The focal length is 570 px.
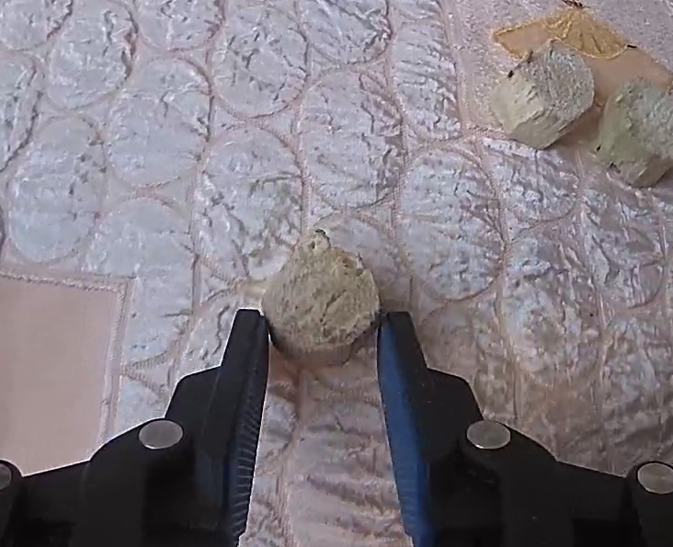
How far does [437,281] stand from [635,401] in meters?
0.069

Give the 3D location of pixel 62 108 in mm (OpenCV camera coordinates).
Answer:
(-82, -47, 150)

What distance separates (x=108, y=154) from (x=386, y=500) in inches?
4.64

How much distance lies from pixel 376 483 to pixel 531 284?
2.63 inches

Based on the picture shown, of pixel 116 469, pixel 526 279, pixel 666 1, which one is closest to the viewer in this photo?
pixel 116 469

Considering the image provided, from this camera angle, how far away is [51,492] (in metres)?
0.074

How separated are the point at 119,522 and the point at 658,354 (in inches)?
5.80

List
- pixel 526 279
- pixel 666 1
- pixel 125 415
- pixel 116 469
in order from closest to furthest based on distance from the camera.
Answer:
1. pixel 116 469
2. pixel 125 415
3. pixel 526 279
4. pixel 666 1

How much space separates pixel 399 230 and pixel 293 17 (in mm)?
78

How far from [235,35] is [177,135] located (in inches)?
1.57

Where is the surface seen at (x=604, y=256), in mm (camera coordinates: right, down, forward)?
(79, -3, 154)

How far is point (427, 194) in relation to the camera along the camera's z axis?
0.154 m

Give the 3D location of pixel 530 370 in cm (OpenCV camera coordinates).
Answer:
(5.1, 2.7, 14.3)

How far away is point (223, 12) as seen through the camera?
166mm

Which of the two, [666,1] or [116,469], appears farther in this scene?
[666,1]

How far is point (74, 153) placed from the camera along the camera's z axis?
0.481ft

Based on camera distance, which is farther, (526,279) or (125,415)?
(526,279)

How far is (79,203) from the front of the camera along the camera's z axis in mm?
142

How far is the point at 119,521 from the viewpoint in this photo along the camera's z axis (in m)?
0.065

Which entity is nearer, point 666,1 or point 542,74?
point 542,74

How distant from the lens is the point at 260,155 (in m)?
0.152

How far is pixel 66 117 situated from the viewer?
150 millimetres

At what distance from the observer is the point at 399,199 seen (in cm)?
15.3
